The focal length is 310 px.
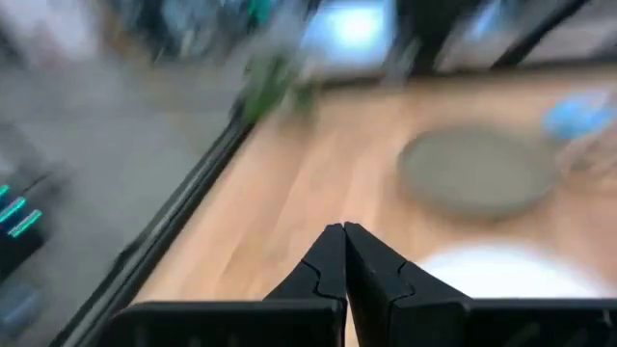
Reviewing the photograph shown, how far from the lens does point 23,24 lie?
11.248ft

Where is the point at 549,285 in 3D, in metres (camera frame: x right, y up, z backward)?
(0.229, -0.104, -0.295)

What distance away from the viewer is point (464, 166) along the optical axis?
1.445 feet

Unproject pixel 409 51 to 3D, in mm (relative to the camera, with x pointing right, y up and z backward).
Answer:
(206, 262, -651)

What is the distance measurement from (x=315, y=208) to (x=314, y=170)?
0.09 meters

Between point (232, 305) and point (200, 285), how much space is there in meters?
0.41

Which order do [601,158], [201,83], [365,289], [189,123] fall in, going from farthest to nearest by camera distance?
[201,83] → [189,123] → [601,158] → [365,289]

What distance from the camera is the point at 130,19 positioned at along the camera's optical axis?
3561 millimetres

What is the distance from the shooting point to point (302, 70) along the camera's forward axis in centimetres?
64.3

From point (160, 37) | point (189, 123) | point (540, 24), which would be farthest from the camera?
point (160, 37)

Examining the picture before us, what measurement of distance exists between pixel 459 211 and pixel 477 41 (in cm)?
46.9

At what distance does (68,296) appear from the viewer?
4.422ft

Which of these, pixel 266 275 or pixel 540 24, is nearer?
pixel 266 275

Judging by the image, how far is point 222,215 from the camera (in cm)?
48.6

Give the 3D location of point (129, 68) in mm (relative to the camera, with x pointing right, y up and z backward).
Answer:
(-2117, 1259, -3611)

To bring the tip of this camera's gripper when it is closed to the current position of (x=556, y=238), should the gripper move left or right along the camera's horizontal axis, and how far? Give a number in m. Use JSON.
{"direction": "right", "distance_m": 0.257}

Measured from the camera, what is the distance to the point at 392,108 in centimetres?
60.0

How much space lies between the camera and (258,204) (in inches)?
19.04

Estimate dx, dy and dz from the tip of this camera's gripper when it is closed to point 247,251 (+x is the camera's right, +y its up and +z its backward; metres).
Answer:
(-0.096, -0.081, -0.312)

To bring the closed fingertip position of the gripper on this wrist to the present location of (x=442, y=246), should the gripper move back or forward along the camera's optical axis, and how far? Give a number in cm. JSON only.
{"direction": "forward", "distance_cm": 25.0}

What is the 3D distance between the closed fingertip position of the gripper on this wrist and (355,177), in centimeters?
37.6

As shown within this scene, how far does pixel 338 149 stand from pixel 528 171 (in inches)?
10.87

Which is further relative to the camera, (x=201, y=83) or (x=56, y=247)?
(x=201, y=83)

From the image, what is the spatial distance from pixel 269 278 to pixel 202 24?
11.668ft

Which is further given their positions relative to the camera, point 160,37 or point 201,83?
point 160,37

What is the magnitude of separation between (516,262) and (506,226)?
5.3 cm

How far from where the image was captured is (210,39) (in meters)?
3.37
